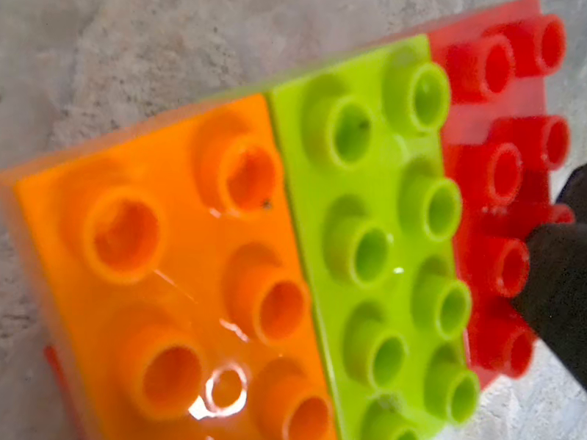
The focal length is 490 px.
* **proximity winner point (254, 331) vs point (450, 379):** point (254, 331)
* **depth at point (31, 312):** 7.8 cm
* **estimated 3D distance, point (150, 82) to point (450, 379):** 7.2 cm
